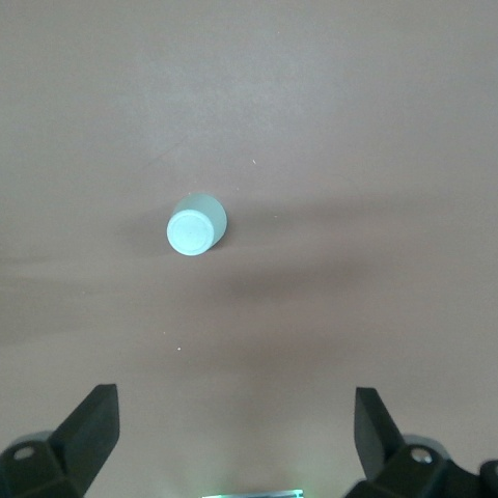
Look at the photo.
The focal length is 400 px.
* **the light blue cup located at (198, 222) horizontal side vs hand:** Left
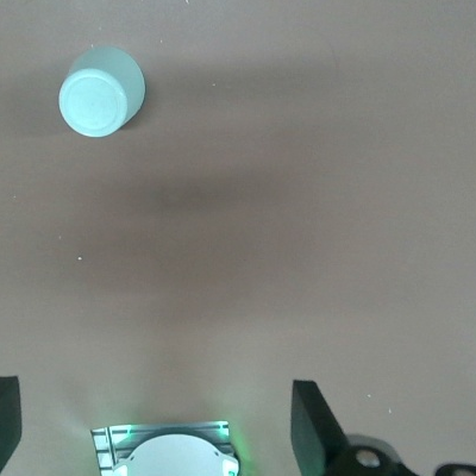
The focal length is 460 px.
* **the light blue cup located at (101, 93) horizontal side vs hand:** Left
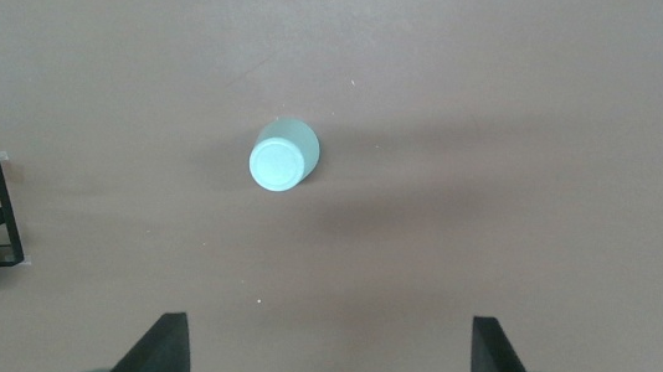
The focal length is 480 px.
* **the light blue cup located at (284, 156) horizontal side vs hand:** Left
